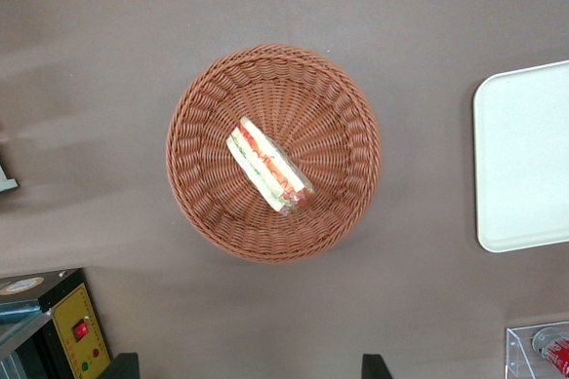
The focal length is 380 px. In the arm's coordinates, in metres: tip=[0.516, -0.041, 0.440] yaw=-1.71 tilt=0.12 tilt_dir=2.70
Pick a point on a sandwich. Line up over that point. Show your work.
Sandwich: pixel (267, 167)
Where the gripper would land: (279, 212)
Gap right in the picture ≈ -0.015 m
Gap up in the picture ≈ 0.050 m
Picture right, in the arm's axes = (cos(yaw), sin(yaw)) = (cos(-1.71), sin(-1.71)) = (-0.139, -0.990)
Picture up, in the arm's axes = (-sin(yaw), cos(yaw)) = (0.990, -0.139)
Move = gap right × picture right + gap up × picture up = -0.015 × (-0.139, -0.990) + 0.050 × (0.990, -0.139) = (0.052, 0.008) m
Goal = tip + move = (0.516, -0.041) + (0.052, 0.008) = (0.568, -0.033) m
Distance to move = √(0.052² + 0.008²) = 0.053 m
Lined up before moving (within 0.02 m)? 0.053 ≥ 0.02, so no
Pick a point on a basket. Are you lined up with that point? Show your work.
Basket: pixel (202, 194)
Where the gripper would land: (279, 212)
Gap right in the picture ≈ -0.118 m
Gap up in the picture ≈ 0.004 m
Picture right, in the arm's axes = (cos(yaw), sin(yaw)) = (cos(-1.71), sin(-1.71)) = (-0.139, -0.990)
Picture up, in the arm's axes = (-sin(yaw), cos(yaw)) = (0.990, -0.139)
Move = gap right × picture right + gap up × picture up = -0.118 × (-0.139, -0.990) + 0.004 × (0.990, -0.139) = (0.020, 0.116) m
Goal = tip + move = (0.516, -0.041) + (0.020, 0.116) = (0.536, 0.075) m
Distance to move = √(0.020² + 0.116²) = 0.118 m
Lined up (within 0.02 m)? 0.118 ≥ 0.02, so no
